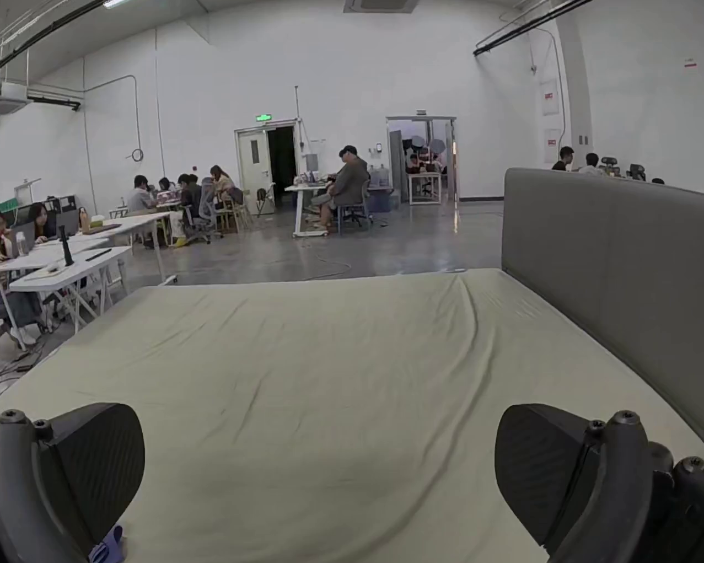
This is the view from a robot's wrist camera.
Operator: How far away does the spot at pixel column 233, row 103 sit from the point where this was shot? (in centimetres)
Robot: 605 cm
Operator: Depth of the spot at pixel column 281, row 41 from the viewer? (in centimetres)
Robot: 560 cm
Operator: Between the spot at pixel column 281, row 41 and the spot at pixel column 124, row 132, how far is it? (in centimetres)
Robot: 459 cm
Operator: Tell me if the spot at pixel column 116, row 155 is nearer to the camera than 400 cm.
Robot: no
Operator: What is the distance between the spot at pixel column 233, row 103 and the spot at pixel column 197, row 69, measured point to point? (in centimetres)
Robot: 134 cm
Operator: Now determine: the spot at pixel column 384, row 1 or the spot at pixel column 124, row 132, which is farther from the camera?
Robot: the spot at pixel column 124, row 132
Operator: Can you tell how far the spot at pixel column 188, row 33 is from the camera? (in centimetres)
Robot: 519 cm
